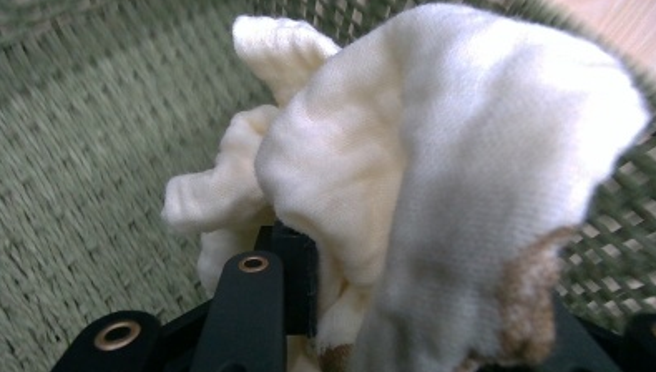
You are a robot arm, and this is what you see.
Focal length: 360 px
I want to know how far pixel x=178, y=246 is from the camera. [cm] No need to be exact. Its depth is about 19cm.
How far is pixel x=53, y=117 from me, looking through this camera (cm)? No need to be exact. It's about 21cm away.
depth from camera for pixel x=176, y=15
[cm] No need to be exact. Close to 24cm.
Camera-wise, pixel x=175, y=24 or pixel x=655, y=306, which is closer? Pixel x=655, y=306 is closest.
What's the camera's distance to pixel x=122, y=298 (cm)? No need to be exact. It's about 18cm away.
